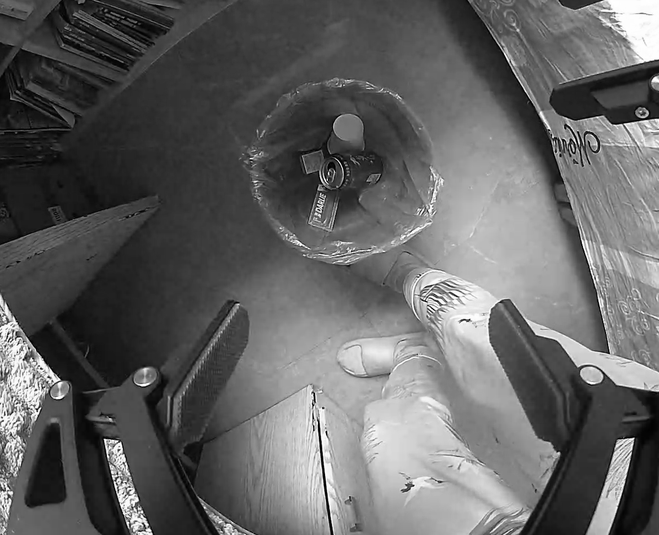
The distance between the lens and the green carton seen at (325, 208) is 22.3in.
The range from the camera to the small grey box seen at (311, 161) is 22.5in.
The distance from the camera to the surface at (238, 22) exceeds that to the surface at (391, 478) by 10.6in.
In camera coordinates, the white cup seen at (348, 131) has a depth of 21.2in.
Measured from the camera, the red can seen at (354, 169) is 21.0in away.
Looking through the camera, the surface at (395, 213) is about 18.9in away.
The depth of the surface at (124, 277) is 27.8in.
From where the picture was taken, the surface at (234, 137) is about 25.2in away.
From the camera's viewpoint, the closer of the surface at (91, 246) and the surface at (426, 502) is the surface at (426, 502).
